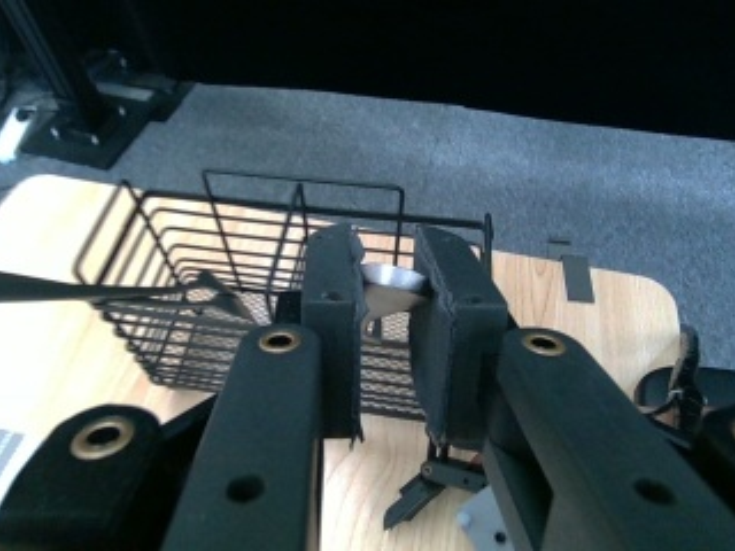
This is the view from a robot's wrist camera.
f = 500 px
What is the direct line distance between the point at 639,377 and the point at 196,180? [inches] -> roughly 47.1 inches
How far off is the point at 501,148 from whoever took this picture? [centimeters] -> roughly 135.8 centimeters
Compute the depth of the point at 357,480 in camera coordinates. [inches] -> roughly 12.5 inches
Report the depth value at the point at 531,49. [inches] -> roughly 36.9 inches
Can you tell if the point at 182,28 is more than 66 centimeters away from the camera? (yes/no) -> yes
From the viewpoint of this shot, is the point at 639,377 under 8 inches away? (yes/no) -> no
